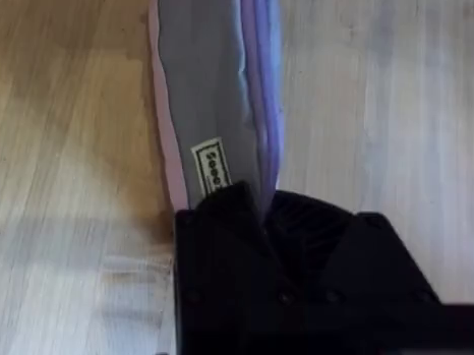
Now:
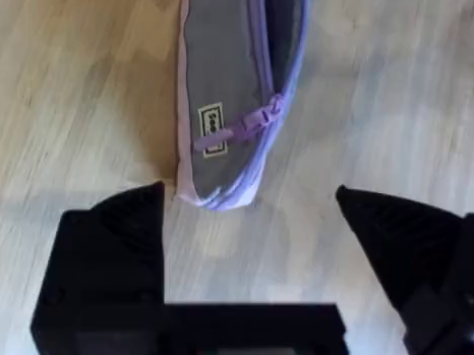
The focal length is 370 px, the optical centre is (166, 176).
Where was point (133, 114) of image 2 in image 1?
[107, 166]
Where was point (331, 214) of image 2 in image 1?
hidden
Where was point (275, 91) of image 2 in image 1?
moved
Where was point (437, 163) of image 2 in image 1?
[470, 180]
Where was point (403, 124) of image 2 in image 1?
[424, 140]
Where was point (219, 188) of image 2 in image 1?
moved
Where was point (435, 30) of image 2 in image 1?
[440, 29]
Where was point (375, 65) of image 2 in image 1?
[383, 75]
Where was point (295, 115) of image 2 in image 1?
[302, 144]
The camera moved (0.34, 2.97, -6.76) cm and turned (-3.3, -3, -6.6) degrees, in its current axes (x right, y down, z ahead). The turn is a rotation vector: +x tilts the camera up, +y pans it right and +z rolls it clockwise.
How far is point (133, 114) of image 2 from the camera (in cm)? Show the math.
Match in image 1: (107, 166)
Lens distortion: small
With the camera's turn undone = (107, 166) rotated by (3.3, 3, 6.6) degrees = (129, 139)
Parallax in y = 139 - 114 = 25 px
Pixels from centre = 139 - 176 = -37 px
Depth = (focal length * move down - pixels from centre * move ahead) / parallax = (370 * 2.97 - (-37) * (-6.76)) / 25 = (1098.9 - 250.12) / 25 = 848.78 / 25 = 34.0 cm
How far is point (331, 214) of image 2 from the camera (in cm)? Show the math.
Match in image 1: hidden, so can't triangulate
Estimated depth: about 34.9 cm
